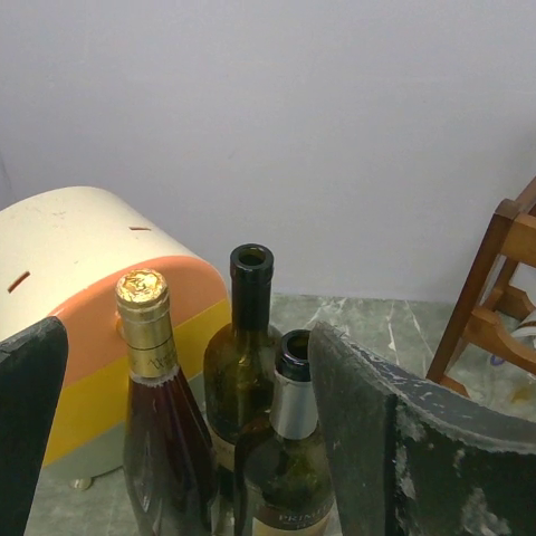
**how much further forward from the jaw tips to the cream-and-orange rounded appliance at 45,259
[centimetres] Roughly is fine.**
Roughly 18 cm ahead of the tips.

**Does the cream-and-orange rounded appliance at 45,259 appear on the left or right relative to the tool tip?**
Left, no doubt.

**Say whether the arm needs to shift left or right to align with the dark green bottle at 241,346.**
Easy: right.

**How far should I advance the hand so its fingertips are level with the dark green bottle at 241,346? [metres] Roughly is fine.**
0.10 m or so.

